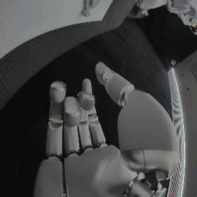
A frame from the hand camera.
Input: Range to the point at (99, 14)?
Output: 0.282 m.
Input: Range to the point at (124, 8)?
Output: 0.413 m.
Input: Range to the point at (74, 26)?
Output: 0.229 m.
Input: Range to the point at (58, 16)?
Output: 0.151 m.
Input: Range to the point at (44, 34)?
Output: 0.158 m.
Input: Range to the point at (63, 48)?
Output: 0.273 m.
